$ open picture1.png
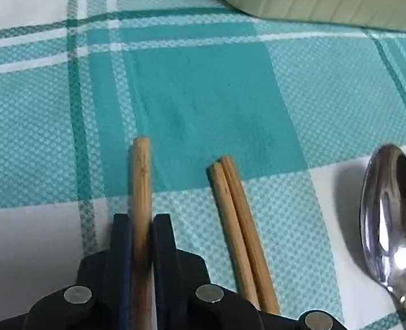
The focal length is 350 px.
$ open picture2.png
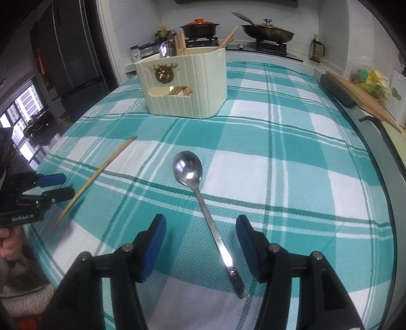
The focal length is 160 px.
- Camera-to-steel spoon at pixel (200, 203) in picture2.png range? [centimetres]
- It's about 16.9 cm away.
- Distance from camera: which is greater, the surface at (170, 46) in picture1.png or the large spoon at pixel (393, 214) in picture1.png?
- The surface at (170, 46) in picture1.png is the farther one.
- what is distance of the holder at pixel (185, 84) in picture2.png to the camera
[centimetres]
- Estimated at 22.4 cm.
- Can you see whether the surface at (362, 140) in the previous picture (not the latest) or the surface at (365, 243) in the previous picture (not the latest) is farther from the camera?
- The surface at (362, 140) in the previous picture (not the latest) is the more distant one.
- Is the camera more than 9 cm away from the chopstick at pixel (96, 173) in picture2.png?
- Yes.
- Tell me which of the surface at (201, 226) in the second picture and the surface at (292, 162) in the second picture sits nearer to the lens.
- The surface at (201, 226) in the second picture, it seems.
